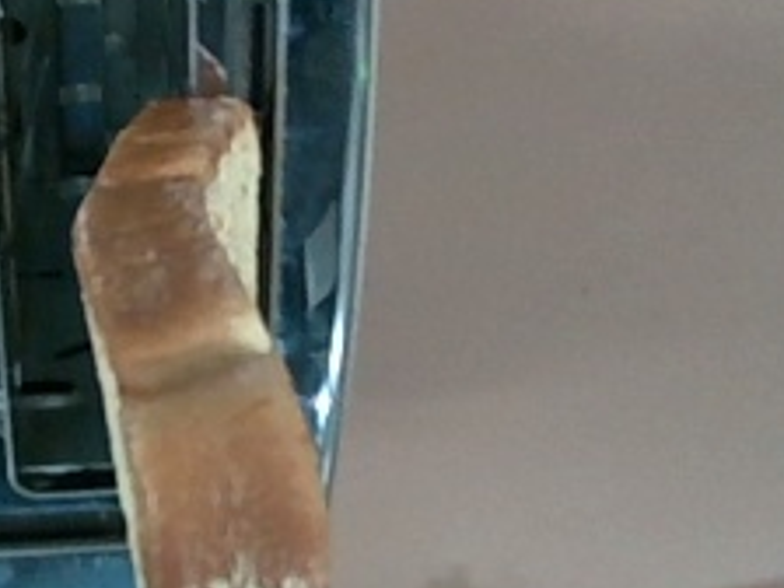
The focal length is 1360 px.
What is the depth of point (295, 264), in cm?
26.3
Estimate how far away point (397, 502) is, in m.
0.521
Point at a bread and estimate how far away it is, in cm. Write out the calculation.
Location: (225, 502)
Opposite edges: (109, 420), (291, 385)
Apparent size = sqrt((291 - 109)^2 + (420 - 385)^2) = 185 px
Physical size ≈ 1.9 cm
Distance = focal length * physical size / apparent size = 1360 * 1.9 / 185 = 14.0 cm
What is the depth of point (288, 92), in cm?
24.6
